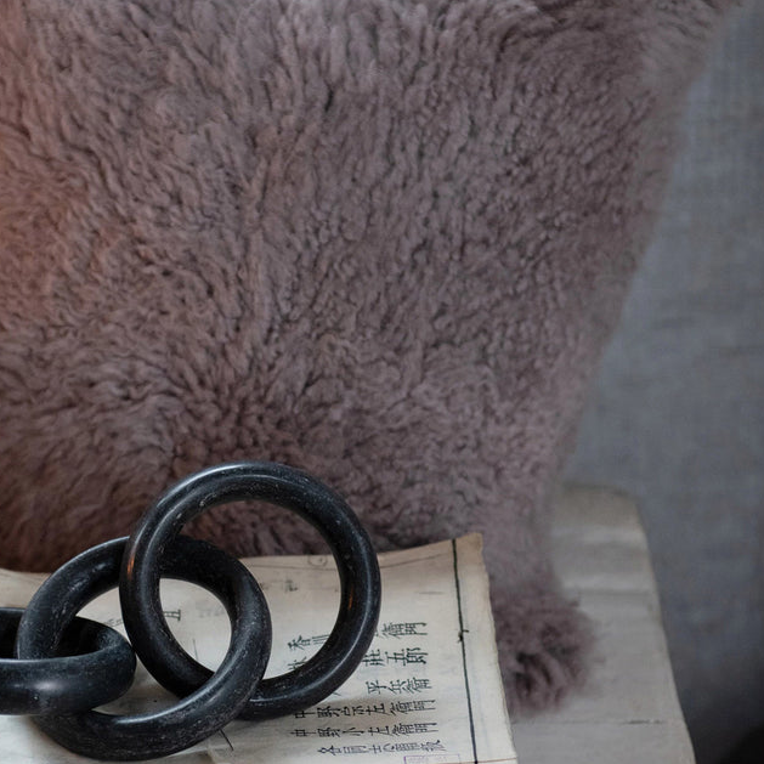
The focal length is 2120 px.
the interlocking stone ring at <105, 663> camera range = 27.5 inches
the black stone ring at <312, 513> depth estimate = 29.1 inches
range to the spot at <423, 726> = 28.8 inches
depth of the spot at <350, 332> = 32.7 inches
